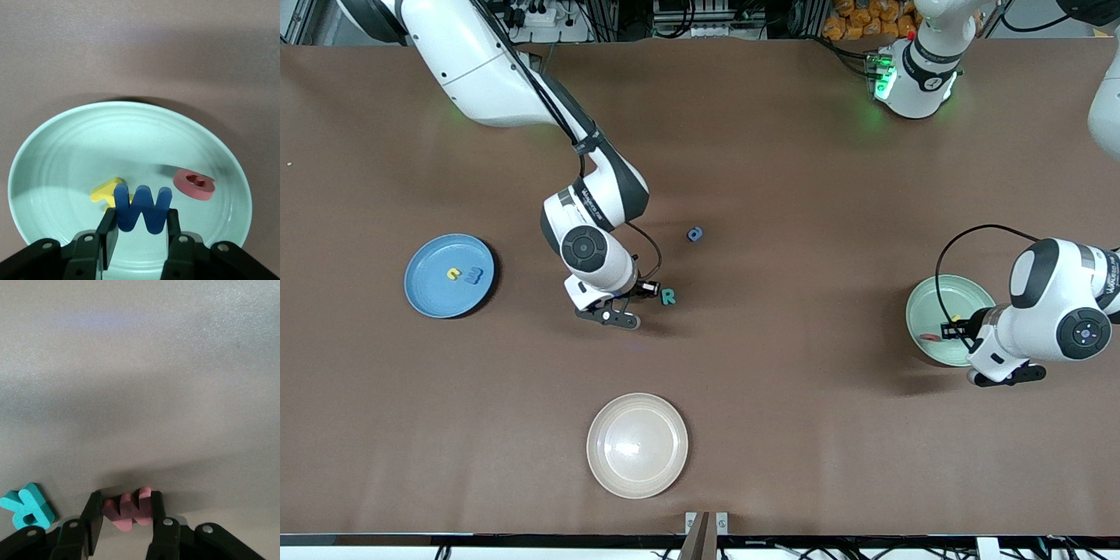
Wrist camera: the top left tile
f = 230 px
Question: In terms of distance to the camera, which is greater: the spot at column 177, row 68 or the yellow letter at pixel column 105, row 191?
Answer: The yellow letter at pixel column 105, row 191.

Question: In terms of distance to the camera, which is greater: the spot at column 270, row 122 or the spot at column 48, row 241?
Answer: The spot at column 270, row 122.

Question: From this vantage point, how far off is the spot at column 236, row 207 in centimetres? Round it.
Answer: 18 centimetres.

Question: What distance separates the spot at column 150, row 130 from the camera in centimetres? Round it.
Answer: 18 centimetres.

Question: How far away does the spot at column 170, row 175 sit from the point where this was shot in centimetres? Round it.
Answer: 19 centimetres.

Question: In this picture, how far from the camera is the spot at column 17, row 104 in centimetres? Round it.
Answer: 19 centimetres.

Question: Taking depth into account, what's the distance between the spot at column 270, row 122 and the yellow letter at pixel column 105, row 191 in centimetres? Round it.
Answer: 15 centimetres.

